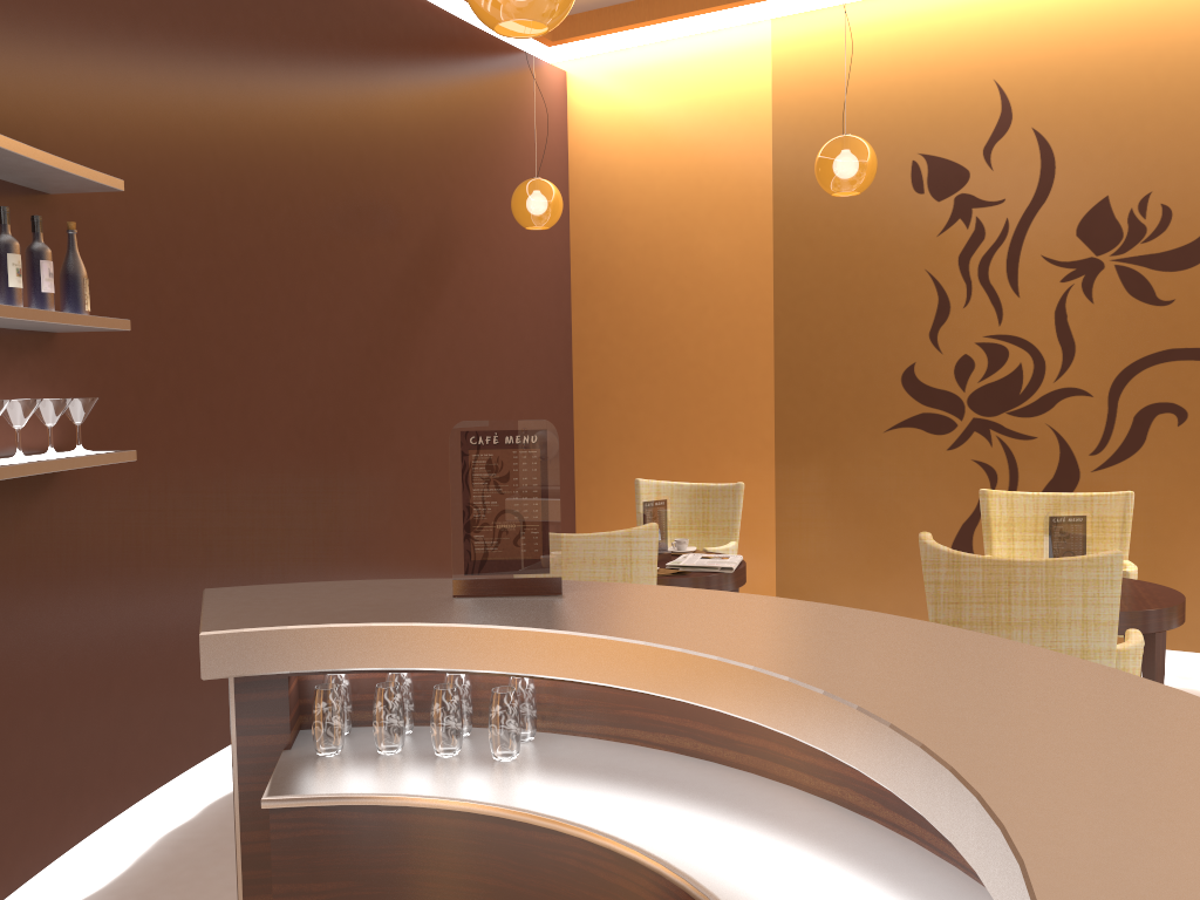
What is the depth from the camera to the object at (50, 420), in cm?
315.5
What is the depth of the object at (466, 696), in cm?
229.4
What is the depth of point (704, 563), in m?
5.194
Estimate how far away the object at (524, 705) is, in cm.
226.1
